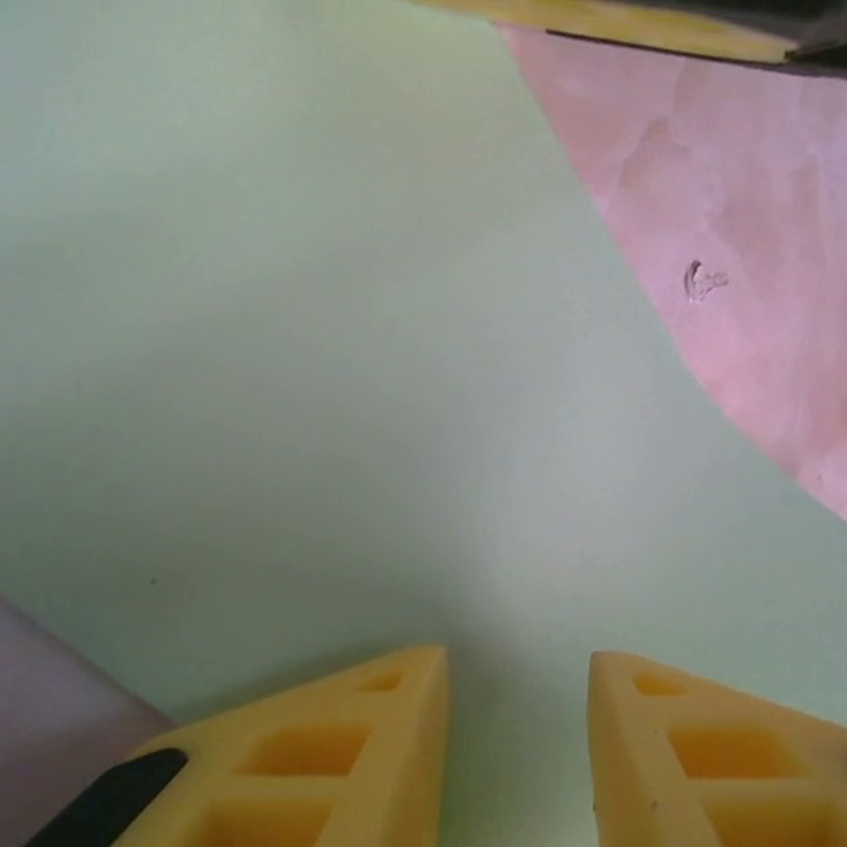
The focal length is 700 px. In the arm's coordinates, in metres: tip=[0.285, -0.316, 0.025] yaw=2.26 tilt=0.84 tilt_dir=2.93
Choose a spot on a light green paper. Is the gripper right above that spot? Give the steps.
Light green paper: pixel (325, 389)
Spot straight below the gripper: (472, 664)
Gap right in the picture ≈ -0.024 m
Gap up in the picture ≈ 0.039 m
Picture right, in the arm's axes = (cos(yaw), sin(yaw)) = (cos(2.26), sin(2.26)) = (-0.636, 0.772)
Picture up, in the arm's axes = (-sin(yaw), cos(yaw)) = (-0.772, -0.636)
Move = gap right × picture right + gap up × picture up = -0.024 × (-0.636, 0.772) + 0.039 × (-0.772, -0.636) = (-0.015, -0.043) m
Target = tip + move = (0.285, -0.316) + (-0.015, -0.043) = (0.270, -0.359) m
Distance to move = √((-0.015)² + (-0.043)²) = 0.046 m
Lined up (within 0.02 m)? 0.046 ≥ 0.02, so no
